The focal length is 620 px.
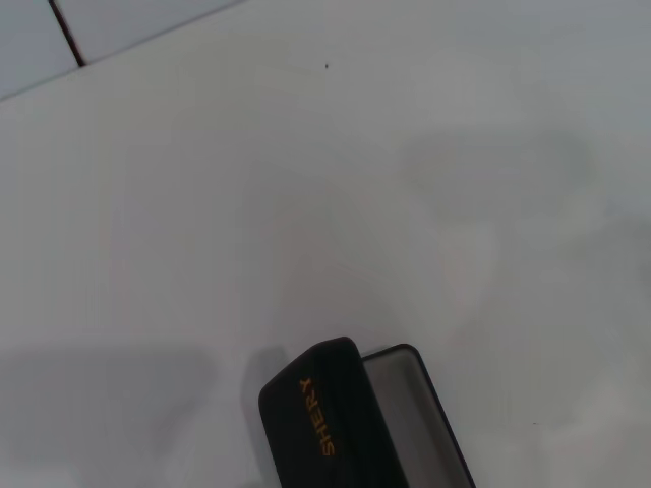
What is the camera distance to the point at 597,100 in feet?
1.232

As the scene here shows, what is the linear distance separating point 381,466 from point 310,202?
0.535ft

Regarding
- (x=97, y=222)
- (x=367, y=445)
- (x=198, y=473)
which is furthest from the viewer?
(x=97, y=222)

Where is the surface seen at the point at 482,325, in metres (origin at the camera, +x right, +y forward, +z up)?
(0.083, 0.316, -0.040)

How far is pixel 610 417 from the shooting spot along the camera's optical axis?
0.991ft

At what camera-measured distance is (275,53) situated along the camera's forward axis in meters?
0.377

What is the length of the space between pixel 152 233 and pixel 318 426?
0.496 feet

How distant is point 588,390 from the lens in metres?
0.306

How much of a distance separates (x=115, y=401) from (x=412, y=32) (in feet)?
0.902

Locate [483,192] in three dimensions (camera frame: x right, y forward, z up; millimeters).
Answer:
(92, 347, 31)

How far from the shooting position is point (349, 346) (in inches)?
9.06

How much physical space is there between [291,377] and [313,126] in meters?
0.167

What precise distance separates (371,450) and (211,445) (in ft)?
0.335

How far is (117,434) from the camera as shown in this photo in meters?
0.286

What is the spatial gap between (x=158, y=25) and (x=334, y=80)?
0.113m

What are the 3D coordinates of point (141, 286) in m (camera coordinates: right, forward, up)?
(-0.089, 0.314, -0.020)

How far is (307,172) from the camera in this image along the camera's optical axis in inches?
13.62

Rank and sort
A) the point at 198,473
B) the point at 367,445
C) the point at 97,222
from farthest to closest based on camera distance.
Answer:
the point at 97,222 > the point at 198,473 > the point at 367,445

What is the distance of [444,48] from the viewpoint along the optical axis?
38.5 cm

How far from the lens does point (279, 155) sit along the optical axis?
0.349 meters

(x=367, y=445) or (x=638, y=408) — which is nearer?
(x=367, y=445)

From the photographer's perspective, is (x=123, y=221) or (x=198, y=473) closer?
(x=198, y=473)

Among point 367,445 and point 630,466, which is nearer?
point 367,445
